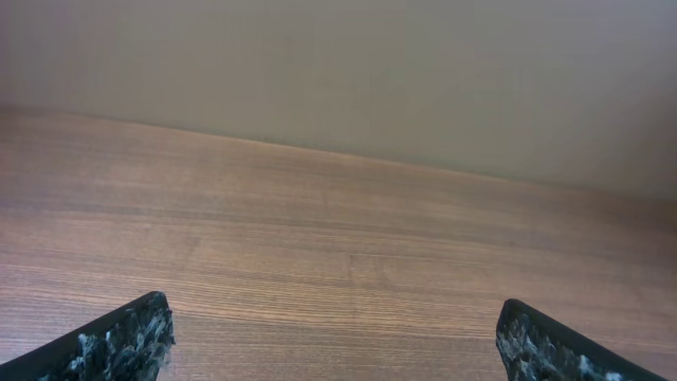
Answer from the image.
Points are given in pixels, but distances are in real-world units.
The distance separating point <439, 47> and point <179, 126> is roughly 462 mm.
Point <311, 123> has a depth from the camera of 613 mm.
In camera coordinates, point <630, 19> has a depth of 560 mm.
